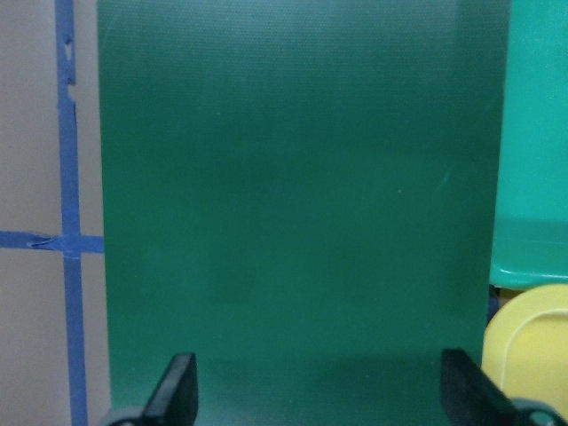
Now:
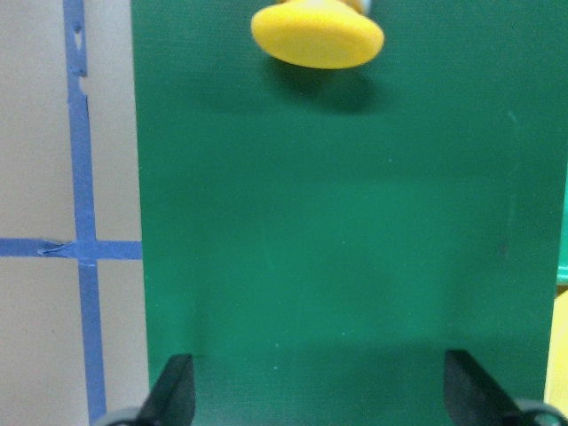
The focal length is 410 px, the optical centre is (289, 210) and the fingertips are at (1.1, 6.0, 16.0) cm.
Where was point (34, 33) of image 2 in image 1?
[29, 43]
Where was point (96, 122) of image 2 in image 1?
[83, 127]
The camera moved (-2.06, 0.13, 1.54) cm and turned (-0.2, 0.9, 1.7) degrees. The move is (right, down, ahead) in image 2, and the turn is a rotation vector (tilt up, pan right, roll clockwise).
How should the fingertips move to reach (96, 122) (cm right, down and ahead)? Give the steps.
Same point in image 1: (83, 127)
Lens distortion: small
Without the rotation = (83, 127) rotated by (0.2, -0.9, -1.7) degrees = (72, 131)
Shift in x = 72 - 96 = -24 px
Pixels from centre = 72 - 289 = -217 px
Depth = (focal length * move right - pixels from centre * move ahead) / shift = (410 * (-2.06) - (-217) * 1.54) / (-24) = (-844.6 - (-334.18)) / (-24) = -510.42 / (-24) = 21.3 cm
Right of the camera = (x - centre x) * depth / focal length = (96 - 289) * 21.3 / 410 = -10.0 cm
Down from the camera = (y - centre y) * depth / focal length = (122 - 210) * 21.3 / 410 = -4.6 cm
From the fingertips = (right, down, depth) - fingertips = (-10.0, -4.6, 21.3) - (1.1, 6.0, 16.0) = (-11.1, -10.6, 5.3) cm
Between the fingers? no
